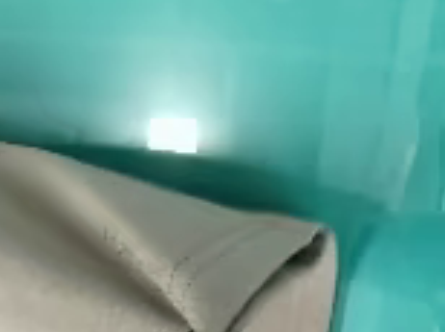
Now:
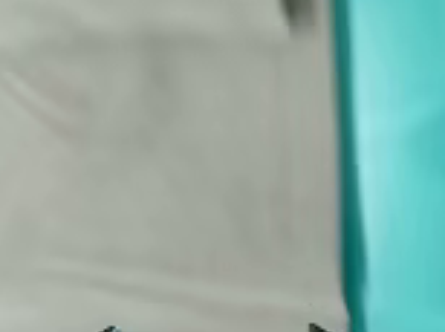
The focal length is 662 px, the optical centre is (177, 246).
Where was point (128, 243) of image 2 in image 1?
out of view
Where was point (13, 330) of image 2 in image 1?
out of view
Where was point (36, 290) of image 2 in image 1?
out of view
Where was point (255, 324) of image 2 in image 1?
out of view
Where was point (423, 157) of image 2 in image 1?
out of view
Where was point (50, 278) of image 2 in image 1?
out of view
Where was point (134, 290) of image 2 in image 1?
out of view
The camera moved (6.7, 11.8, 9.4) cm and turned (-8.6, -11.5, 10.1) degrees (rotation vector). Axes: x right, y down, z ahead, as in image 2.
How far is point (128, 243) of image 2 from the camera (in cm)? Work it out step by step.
Same point in image 1: out of view, so can't triangulate
Depth ≈ 33.5 cm
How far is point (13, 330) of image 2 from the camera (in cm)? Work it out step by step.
Same point in image 1: out of view, so can't triangulate
Depth ≈ 39.9 cm
